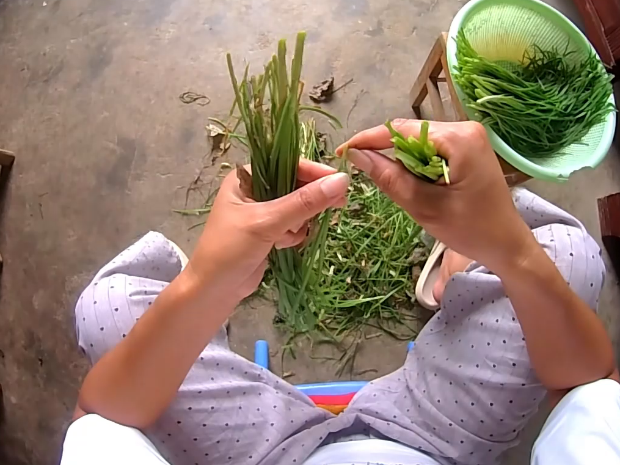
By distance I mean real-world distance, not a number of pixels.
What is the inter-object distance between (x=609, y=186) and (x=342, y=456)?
109.1 centimetres

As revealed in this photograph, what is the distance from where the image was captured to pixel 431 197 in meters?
0.210

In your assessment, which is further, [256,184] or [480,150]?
[256,184]

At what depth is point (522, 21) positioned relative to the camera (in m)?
0.522

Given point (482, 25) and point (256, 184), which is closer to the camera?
point (256, 184)

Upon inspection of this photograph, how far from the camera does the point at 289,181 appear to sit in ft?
0.834

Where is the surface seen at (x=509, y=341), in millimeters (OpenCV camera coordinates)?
(218, 125, 359)

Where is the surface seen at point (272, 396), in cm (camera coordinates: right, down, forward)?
(-4.8, 22.0, 46.9)

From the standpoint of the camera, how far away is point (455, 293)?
1.552 ft

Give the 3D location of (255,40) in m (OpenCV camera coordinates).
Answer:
(-0.139, -0.490, 0.870)

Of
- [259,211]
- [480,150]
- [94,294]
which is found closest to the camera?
[480,150]

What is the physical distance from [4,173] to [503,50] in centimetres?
131.0

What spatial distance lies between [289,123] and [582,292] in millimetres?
331

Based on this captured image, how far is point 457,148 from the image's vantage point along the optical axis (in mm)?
196

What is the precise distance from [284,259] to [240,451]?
283mm

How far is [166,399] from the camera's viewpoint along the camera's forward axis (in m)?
0.312

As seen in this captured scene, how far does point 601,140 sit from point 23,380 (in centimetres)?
146.1

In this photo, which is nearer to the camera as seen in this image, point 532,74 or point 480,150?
point 480,150

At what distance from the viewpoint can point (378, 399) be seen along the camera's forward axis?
496 mm

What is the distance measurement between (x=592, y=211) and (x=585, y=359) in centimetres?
87.8

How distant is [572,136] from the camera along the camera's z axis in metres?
0.527

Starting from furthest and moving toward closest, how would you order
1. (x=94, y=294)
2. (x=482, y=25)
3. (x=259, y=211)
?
1. (x=482, y=25)
2. (x=94, y=294)
3. (x=259, y=211)

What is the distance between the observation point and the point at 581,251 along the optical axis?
1.042 feet
